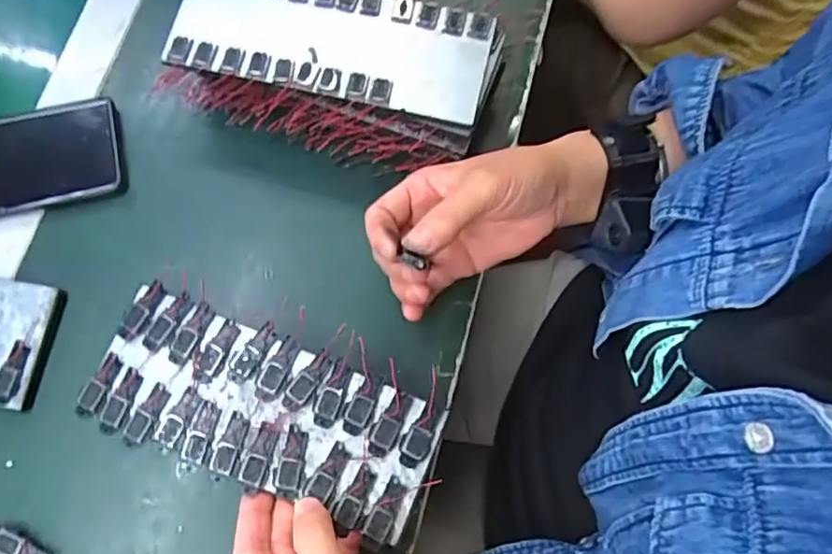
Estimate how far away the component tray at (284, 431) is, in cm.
34.6
